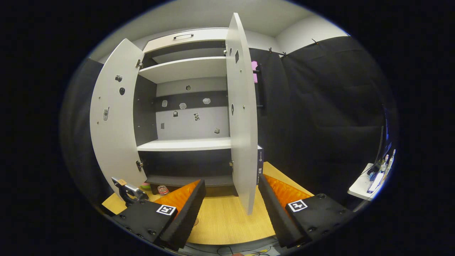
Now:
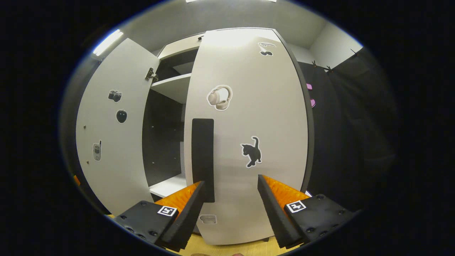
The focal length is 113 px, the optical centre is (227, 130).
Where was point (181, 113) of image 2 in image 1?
[156, 90]
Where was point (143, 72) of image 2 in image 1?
[134, 62]
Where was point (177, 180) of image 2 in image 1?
[157, 141]
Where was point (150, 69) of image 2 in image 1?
[139, 60]
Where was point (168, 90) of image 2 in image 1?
[149, 73]
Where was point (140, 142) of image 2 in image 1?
[131, 110]
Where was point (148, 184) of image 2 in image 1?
[136, 144]
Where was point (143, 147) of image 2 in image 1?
[133, 114]
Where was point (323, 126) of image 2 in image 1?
[270, 98]
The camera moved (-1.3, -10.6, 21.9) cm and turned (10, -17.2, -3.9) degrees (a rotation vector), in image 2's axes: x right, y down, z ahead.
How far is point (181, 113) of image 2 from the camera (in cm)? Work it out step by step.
Same point in image 1: (156, 90)
Lens distortion: too large to triangulate
Depth by eye ≈ 58.6 cm
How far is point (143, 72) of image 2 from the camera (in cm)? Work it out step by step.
Same point in image 1: (134, 62)
Lens distortion: too large to triangulate
Depth by eye ≈ 27.1 cm
